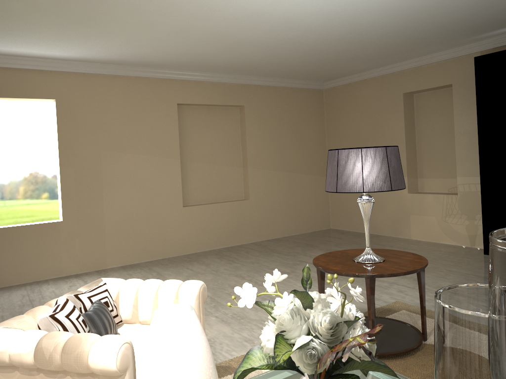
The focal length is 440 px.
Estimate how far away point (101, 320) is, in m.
1.936
